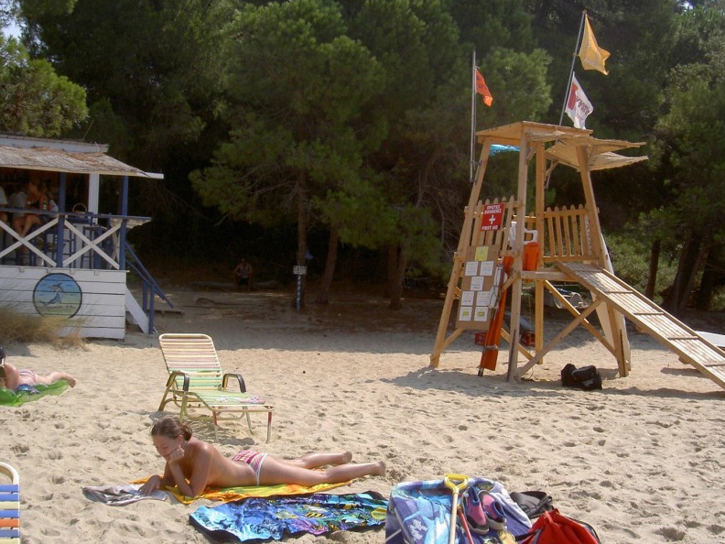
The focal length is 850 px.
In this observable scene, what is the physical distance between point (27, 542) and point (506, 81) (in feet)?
48.2

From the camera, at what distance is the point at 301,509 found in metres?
5.07

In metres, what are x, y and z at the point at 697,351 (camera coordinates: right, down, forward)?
(4.01, 0.95, 10.27)

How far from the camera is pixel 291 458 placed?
20.8 feet

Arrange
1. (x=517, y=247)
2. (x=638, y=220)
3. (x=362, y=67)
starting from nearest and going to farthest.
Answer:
1. (x=517, y=247)
2. (x=362, y=67)
3. (x=638, y=220)

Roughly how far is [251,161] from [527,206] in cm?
585

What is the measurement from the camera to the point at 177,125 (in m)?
21.2

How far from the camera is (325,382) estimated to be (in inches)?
396

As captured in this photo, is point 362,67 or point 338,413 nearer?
point 338,413

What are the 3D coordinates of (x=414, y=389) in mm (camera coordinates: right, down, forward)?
(581, 1323, 9606)

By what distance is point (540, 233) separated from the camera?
472 inches

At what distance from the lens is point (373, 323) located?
62.1 feet

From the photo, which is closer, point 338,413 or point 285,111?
point 338,413

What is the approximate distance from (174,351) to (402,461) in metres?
3.31

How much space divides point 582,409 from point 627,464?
222cm

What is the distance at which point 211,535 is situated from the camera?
4594 mm

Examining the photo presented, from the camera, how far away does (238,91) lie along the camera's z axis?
1784 centimetres

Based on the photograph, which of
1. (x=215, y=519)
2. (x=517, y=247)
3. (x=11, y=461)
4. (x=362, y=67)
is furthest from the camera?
(x=362, y=67)

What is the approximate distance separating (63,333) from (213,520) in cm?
819

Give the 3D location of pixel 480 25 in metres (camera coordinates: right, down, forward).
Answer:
(2.60, -5.46, 18.84)

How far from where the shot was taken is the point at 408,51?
58.6 feet

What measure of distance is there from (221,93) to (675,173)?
11.5 metres
